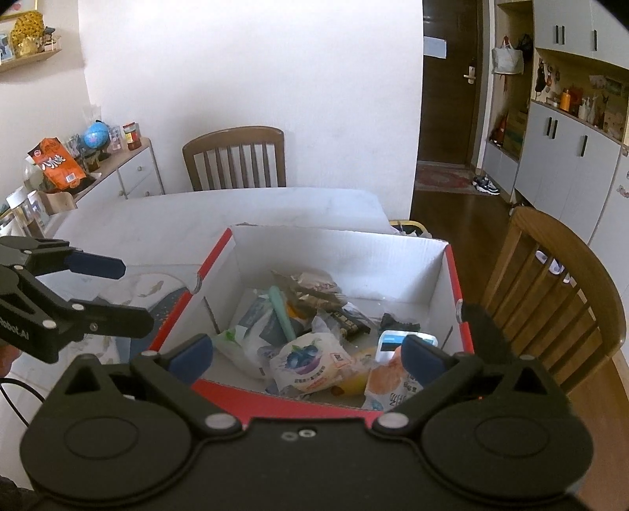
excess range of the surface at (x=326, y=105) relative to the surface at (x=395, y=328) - 80.3 cm
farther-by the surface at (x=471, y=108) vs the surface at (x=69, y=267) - 217.8 cm
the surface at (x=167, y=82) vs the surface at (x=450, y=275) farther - the surface at (x=167, y=82)
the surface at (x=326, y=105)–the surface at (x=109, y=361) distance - 121.6 cm
